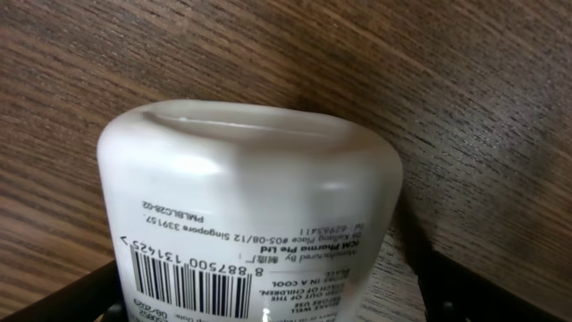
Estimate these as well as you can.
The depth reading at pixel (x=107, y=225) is 9 centimetres.
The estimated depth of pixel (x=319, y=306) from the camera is 6 centimetres.
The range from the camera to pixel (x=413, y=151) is 8 centimetres.
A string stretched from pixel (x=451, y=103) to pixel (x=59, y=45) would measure 10 centimetres.
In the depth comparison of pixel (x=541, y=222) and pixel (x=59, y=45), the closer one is pixel (x=59, y=45).
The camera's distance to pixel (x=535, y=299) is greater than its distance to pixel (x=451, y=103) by 3 centimetres.
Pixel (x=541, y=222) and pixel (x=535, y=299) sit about 4 centimetres from each other.
